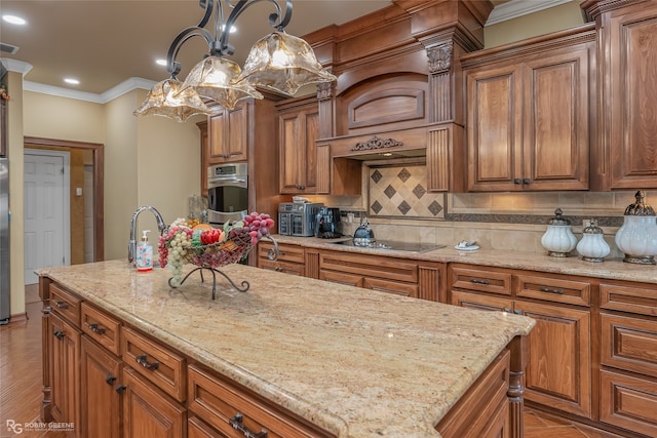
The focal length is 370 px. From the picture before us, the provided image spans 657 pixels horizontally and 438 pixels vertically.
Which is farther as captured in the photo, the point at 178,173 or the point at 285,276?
the point at 178,173

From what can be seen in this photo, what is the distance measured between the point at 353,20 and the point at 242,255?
2.58 metres

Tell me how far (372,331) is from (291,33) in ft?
10.5

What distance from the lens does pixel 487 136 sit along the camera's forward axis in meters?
2.76

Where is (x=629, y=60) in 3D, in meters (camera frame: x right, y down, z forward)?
(1.75, -0.93, 2.15)

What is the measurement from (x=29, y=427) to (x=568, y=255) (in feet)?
11.8

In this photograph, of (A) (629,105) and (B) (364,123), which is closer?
(A) (629,105)

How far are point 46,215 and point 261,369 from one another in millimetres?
6466

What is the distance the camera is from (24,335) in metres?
3.67

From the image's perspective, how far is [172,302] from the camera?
4.82 feet

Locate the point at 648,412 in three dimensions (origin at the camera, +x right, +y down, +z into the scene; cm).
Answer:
(169, 102, 195)

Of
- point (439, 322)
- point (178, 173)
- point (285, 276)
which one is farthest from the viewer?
point (178, 173)

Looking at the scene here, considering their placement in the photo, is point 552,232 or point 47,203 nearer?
point 552,232

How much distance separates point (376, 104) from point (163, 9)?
1.92 metres

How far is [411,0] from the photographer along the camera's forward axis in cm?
284

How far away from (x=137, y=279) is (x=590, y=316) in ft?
8.09

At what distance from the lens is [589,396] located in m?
2.11

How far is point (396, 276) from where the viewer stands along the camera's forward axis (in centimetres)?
281

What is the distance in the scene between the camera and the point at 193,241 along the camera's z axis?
149 cm

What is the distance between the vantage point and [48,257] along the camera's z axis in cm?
584

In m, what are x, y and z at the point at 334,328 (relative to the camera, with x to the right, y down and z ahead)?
(0.02, 0.35, 1.18)

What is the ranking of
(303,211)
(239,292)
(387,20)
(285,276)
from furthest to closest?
1. (303,211)
2. (387,20)
3. (285,276)
4. (239,292)

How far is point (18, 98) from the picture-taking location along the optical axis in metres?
4.05
